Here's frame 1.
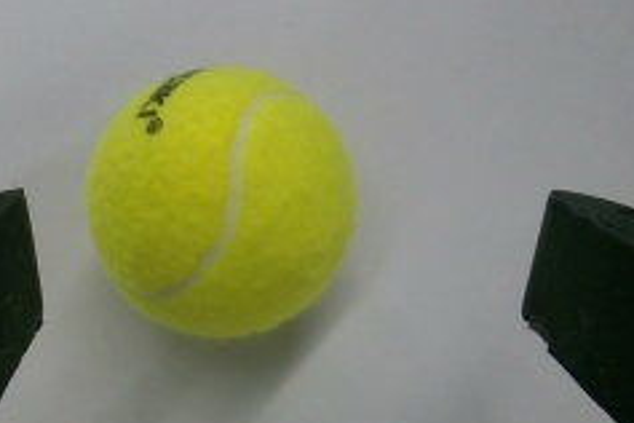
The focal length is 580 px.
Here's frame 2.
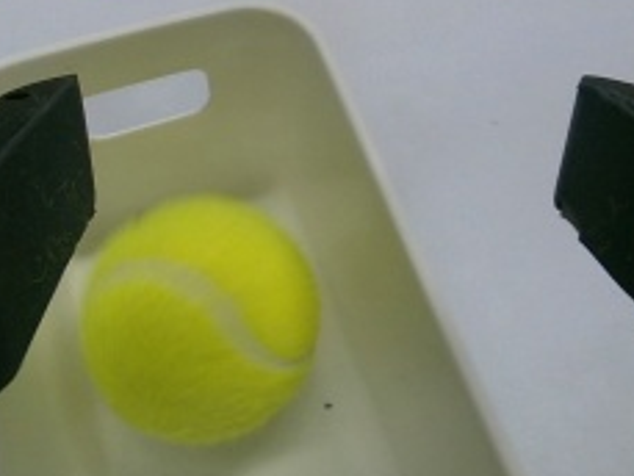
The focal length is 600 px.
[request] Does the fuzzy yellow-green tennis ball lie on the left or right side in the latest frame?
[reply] left
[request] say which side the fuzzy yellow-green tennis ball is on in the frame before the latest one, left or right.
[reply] left
